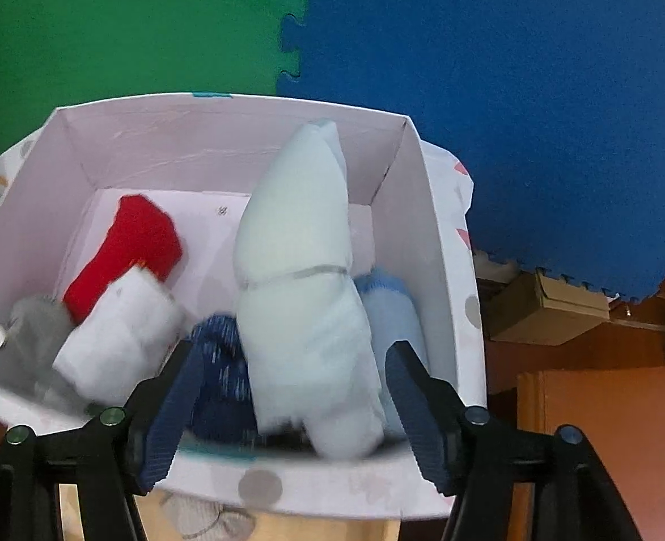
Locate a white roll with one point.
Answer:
(119,325)

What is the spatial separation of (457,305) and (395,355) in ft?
0.707

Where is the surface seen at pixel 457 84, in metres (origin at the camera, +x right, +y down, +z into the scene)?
(0.137, -0.193, 0.319)

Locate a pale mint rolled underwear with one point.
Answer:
[306, 302]

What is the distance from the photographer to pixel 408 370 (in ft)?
0.315

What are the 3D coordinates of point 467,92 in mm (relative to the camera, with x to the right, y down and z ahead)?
(152, -188, 327)

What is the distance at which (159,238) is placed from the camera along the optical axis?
0.739 feet

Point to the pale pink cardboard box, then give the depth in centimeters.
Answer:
[436, 268], 19.4 centimeters

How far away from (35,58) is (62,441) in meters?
0.474

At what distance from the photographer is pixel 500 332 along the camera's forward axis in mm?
739

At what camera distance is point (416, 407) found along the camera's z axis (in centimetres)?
8.7

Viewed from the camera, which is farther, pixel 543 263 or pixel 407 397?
pixel 543 263

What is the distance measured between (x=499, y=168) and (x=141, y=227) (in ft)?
1.376

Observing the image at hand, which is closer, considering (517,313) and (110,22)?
(110,22)

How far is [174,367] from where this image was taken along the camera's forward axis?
89 millimetres

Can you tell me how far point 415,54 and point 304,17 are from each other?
0.114m

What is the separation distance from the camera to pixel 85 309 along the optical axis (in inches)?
7.38

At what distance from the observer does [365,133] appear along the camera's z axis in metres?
0.246

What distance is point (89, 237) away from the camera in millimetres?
254

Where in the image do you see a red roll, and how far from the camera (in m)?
[130, 251], 0.208 m
